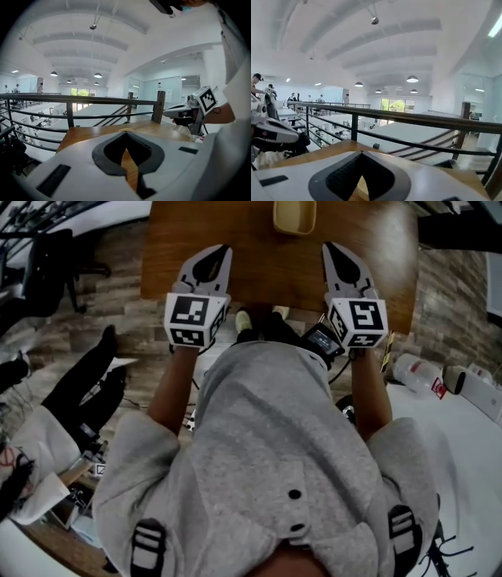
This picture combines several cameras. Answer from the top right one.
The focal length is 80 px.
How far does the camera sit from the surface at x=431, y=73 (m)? 5.27 metres
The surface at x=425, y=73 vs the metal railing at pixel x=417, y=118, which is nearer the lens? the metal railing at pixel x=417, y=118
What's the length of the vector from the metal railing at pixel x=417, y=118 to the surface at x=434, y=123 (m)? 0.13 metres
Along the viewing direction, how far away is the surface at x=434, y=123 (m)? 0.54 metres
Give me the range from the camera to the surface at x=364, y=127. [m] 7.84 metres
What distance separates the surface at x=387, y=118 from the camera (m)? 0.70 metres
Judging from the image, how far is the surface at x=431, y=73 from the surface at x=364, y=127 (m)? 7.02 metres
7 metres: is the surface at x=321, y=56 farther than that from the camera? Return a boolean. false
